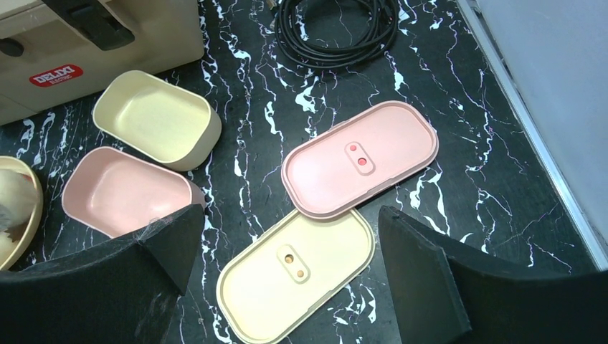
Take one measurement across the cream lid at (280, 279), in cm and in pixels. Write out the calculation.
Real size ~ 18.7 cm
Edge pixels: (228, 323), (359, 214)
Apparent size = sqrt((359 - 228)**2 + (323 - 214)**2) = 170 px
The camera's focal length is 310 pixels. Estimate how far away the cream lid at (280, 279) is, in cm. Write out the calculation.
Distance from the camera = focal length * real size / apparent size = 310 * 18.7 / 170 = 34.1 cm
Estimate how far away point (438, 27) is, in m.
0.422
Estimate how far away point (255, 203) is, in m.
0.392
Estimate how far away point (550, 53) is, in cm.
34.0
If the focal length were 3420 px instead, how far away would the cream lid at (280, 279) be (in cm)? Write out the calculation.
Distance from the camera = focal length * real size / apparent size = 3420 * 18.7 / 170 = 376.2 cm
